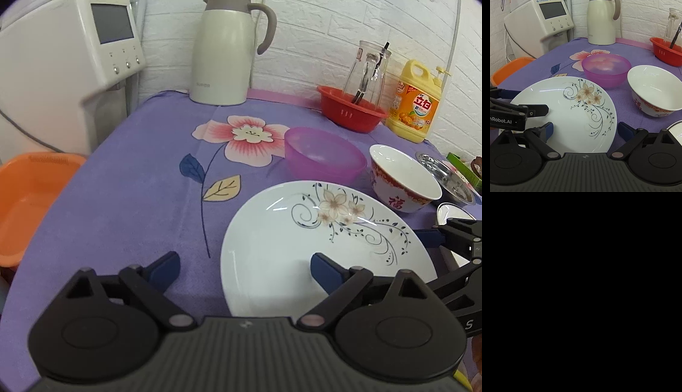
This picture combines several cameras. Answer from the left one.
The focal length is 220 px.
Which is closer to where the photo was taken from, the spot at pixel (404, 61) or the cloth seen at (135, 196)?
That's the cloth seen at (135, 196).

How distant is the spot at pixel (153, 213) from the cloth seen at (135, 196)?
~0.032 meters

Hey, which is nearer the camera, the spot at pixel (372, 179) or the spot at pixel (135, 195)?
It looks like the spot at pixel (135, 195) is nearer.

